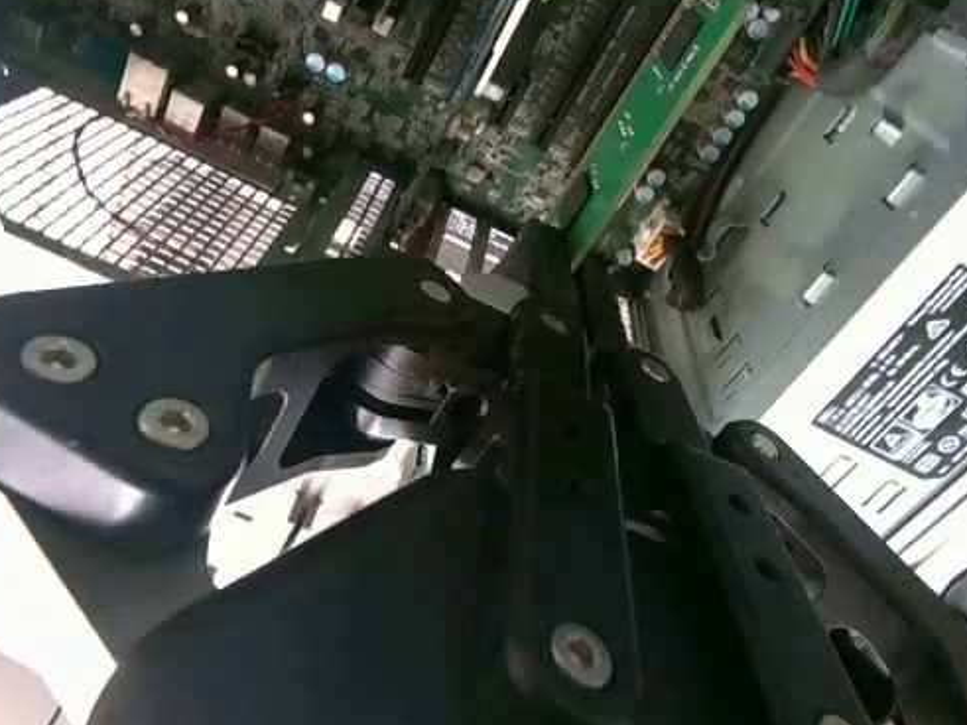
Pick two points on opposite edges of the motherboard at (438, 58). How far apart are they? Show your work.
Actual size: about 31.0 cm
Opposite edges: (24, 58), (786, 58)
Apparent size = 786 - 24 = 762 px
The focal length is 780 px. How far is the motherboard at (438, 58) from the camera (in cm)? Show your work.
Depth = focal length * actual size / apparent size = 780 * 31.0 / 762 = 31.7 cm
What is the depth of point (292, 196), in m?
0.34
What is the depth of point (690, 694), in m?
0.07
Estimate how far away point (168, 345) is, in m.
0.08
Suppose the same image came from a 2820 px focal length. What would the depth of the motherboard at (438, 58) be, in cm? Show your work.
Depth = focal length * actual size / apparent size = 2820 * 31.0 / 762 = 114.7 cm
